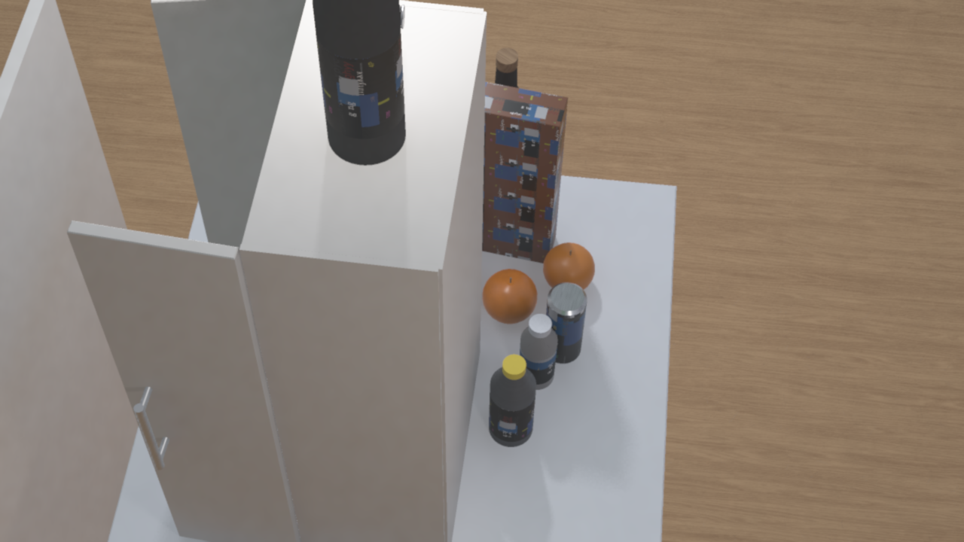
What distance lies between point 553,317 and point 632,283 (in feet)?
0.700

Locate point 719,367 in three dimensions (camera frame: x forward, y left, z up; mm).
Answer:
(2879, -454, -185)

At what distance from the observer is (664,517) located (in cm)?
270.3

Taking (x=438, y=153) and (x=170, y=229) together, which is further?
(x=170, y=229)

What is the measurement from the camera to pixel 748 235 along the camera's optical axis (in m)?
3.054

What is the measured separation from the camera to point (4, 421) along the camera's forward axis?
6.793ft

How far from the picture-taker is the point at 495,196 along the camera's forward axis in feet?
6.888

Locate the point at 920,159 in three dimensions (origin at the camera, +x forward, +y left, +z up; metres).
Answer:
(3.170, -0.922, 0.233)

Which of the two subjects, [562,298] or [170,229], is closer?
[562,298]

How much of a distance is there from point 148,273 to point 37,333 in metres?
0.809

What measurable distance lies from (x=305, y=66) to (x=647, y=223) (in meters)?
0.859

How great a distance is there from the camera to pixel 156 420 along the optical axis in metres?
1.688

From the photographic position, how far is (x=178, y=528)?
6.351ft

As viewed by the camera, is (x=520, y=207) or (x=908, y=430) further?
(x=908, y=430)

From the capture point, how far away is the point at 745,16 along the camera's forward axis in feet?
11.146

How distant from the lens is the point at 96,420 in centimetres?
249.5

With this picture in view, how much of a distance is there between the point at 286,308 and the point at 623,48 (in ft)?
6.608

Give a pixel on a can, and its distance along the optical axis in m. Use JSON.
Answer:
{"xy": [567, 319], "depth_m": 2.011}
